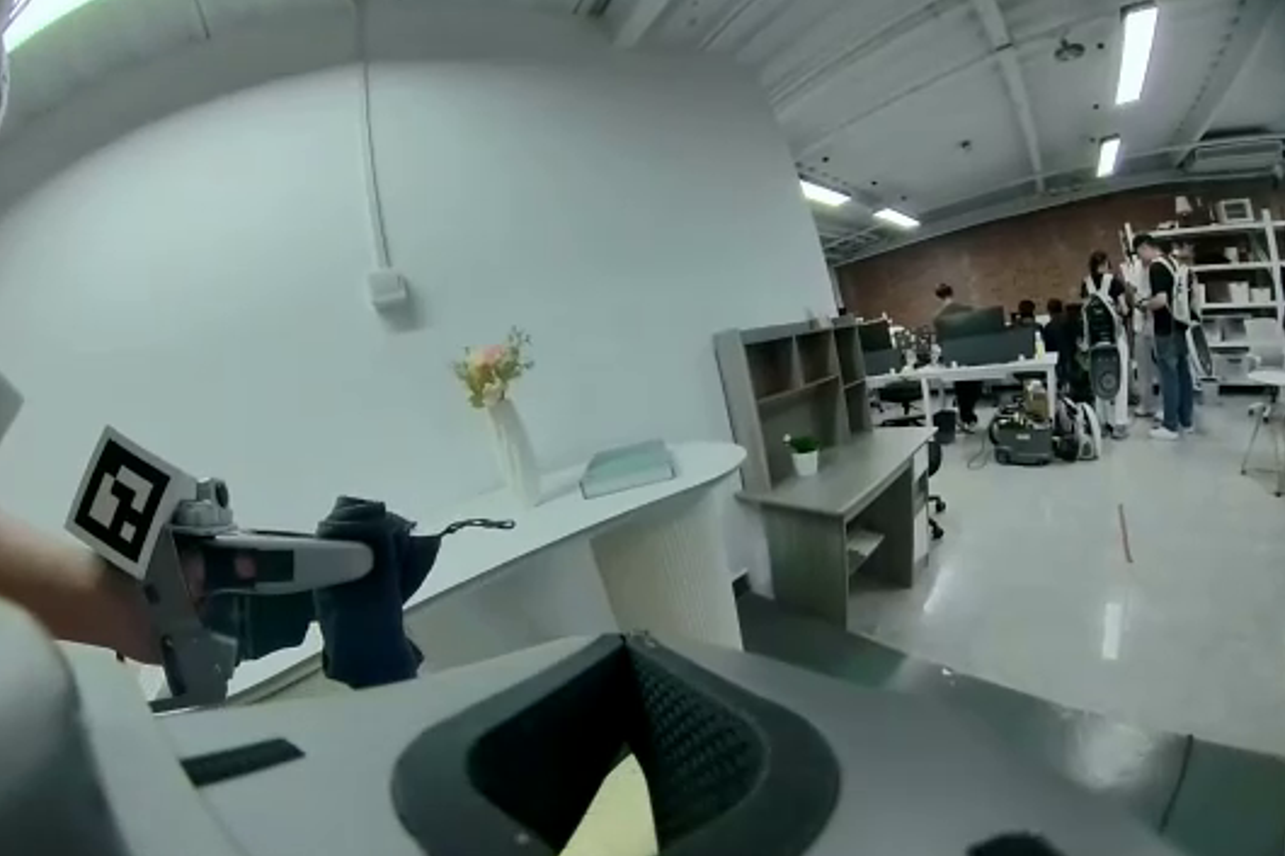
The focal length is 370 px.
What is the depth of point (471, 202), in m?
0.867
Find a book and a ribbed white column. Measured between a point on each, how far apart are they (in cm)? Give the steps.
Book: at (646, 461), depth ≈ 67.3 cm
Ribbed white column: at (660, 566), depth ≈ 66.6 cm
Offset across the image ≈ 19.6 cm
Depth offset = 67.3 - 66.6 = 0.7 cm
Total distance = sqrt(offset across the image^2 + depth offset^2) = sqrt(19.6^2 + 0.7^2) = 19.6 cm
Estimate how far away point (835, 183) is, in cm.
302.2
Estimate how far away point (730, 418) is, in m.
1.338
